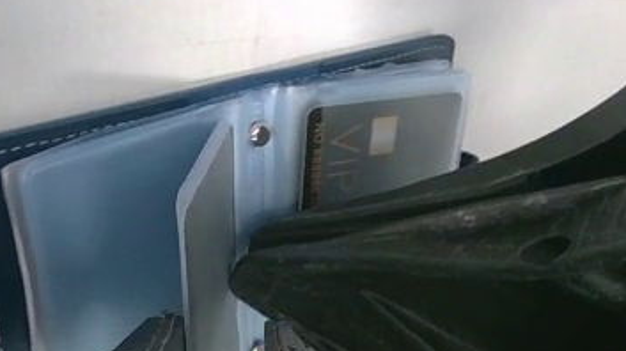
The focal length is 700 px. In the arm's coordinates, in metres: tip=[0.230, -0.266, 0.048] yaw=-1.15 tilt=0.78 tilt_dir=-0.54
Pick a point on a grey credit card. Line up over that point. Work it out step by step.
Grey credit card: pixel (367, 148)
Spot straight below the gripper: (145, 272)
Error right in the picture ~ 0.070 m
Error up in the picture ~ 0.019 m
Picture right, in the arm's axes = (cos(yaw), sin(yaw)) = (cos(-1.15), sin(-1.15)) = (0.408, -0.913)
Picture up, in the arm's axes = (-sin(yaw), cos(yaw)) = (0.913, 0.408)
Move = error right * picture right + error up * picture up = 0.070 * (0.408, -0.913) + 0.019 * (0.913, 0.408) = (0.046, -0.056) m
Goal = tip + move = (0.230, -0.266) + (0.046, -0.056) = (0.276, -0.322) m
Length of the move = sqrt(0.046**2 + (-0.056)**2) = 0.072 m
Lined up already (within 0.02 m)? 0.072 >= 0.02, so no
